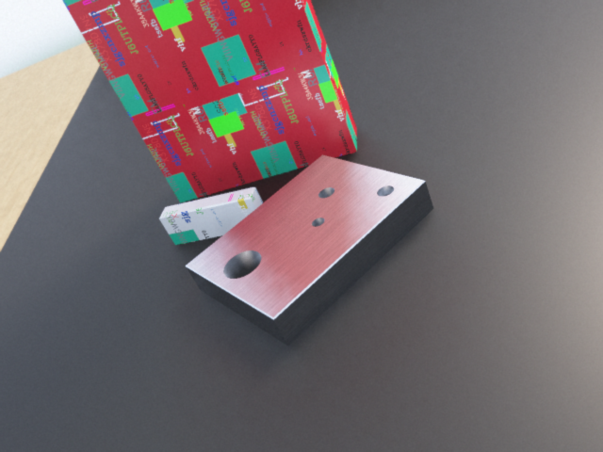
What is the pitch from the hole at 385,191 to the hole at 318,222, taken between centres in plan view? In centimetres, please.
4

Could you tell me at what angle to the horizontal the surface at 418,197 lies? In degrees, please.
90

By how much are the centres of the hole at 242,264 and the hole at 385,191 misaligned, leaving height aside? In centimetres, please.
8

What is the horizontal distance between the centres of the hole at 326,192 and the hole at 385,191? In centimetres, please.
3

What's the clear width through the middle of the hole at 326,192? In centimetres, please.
1

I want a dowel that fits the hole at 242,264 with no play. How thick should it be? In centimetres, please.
2

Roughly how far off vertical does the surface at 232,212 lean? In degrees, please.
0

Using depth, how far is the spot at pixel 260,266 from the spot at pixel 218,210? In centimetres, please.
7

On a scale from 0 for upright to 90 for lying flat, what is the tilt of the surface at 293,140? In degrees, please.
0

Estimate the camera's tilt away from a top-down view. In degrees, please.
57

